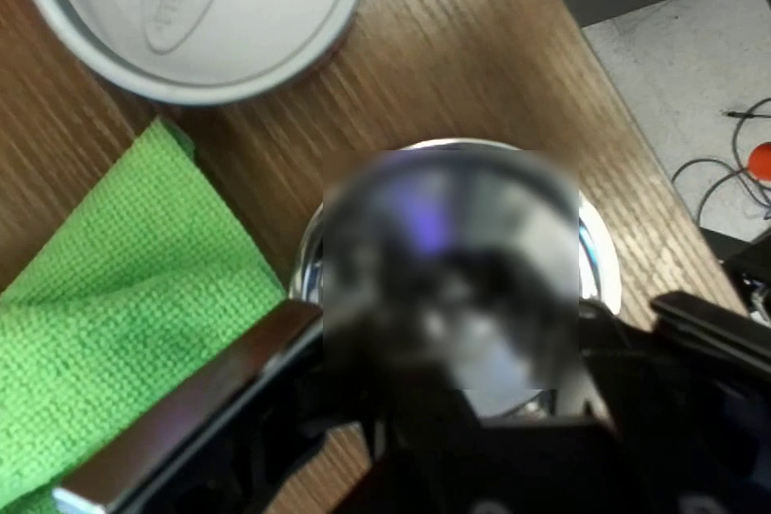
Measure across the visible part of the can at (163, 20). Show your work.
Actual size ≈ 6.0 cm
Opposite edges: (45, 20), (349, 20)
Size in the image = 349 - 45 = 304 px
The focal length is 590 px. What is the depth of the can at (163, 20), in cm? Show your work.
Distance from the camera = focal length * actual size / size in the image = 590 * 6.0 / 304 = 11.6 cm
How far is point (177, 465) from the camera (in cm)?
7.5
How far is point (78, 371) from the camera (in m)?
0.14
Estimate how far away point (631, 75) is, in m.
0.90
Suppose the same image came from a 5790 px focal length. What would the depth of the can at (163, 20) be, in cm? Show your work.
Distance from the camera = focal length * actual size / size in the image = 5790 * 6.0 / 304 = 114.3 cm
